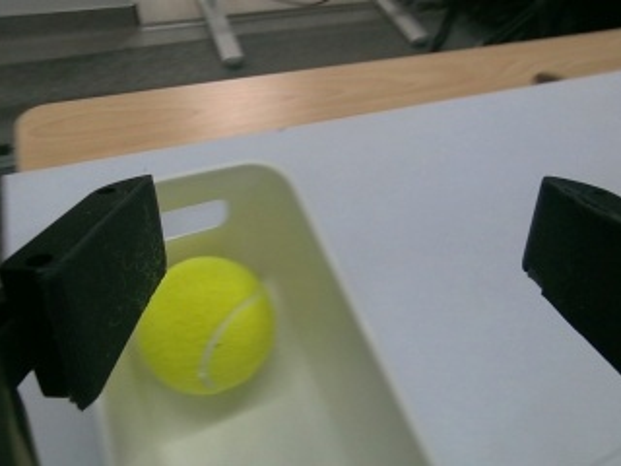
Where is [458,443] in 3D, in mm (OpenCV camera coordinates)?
(80, 114, 225)

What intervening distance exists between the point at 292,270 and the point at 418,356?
102 millimetres

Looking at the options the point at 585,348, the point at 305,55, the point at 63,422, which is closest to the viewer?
the point at 63,422

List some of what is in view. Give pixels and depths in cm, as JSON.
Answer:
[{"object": "tennis ball", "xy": [206, 325], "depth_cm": 19.2}, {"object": "white bin", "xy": [363, 387], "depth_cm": 17.3}]

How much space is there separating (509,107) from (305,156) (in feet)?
0.727

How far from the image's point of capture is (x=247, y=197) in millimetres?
211

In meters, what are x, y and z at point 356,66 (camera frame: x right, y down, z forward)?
(0.050, -0.181, 0.458)

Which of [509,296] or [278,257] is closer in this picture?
[278,257]

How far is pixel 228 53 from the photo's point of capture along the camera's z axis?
1.487m

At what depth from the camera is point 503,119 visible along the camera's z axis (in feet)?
1.309

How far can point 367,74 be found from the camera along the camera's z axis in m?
0.453

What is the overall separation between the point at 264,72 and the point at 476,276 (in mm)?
1402

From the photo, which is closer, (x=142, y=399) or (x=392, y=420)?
(x=392, y=420)

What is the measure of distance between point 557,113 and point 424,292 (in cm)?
27.0

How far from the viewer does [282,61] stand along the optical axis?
158.1 centimetres

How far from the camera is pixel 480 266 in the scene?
0.295 metres

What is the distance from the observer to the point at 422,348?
0.839 ft

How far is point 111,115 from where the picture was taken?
37.3 centimetres
